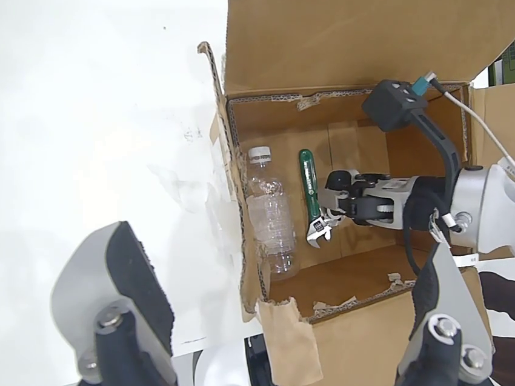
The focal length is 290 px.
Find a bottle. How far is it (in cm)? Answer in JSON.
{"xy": [268, 209], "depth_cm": 39.7}
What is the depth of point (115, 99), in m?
0.362
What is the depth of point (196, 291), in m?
0.428
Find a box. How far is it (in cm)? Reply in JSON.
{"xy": [322, 22], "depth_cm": 20.8}
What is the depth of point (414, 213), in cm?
27.9
